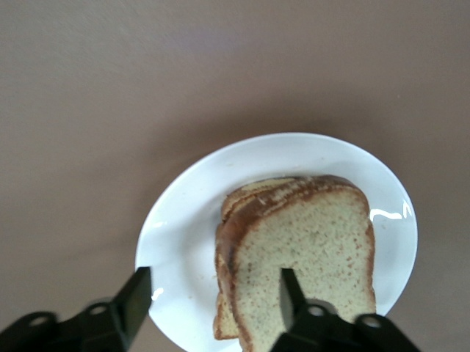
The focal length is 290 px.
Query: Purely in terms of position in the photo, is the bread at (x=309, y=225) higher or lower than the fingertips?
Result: higher
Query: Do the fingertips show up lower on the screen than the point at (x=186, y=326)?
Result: no
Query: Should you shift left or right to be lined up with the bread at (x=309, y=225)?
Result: right
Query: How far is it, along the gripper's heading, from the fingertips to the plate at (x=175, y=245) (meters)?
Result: 0.049
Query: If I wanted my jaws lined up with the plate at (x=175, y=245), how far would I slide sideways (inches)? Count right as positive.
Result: -1.4
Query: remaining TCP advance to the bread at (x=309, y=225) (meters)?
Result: 0.021
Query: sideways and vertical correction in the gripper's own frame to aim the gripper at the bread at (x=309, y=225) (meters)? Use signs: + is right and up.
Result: (0.058, 0.026)
